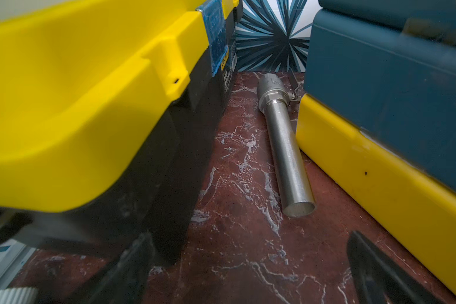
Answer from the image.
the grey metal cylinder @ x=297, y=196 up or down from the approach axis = down
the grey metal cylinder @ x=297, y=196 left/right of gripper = right
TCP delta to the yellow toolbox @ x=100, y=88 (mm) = 58 to the left, then 66 up, then 13 forward
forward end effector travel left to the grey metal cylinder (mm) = 75
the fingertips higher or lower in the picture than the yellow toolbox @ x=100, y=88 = lower
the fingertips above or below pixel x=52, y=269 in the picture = above
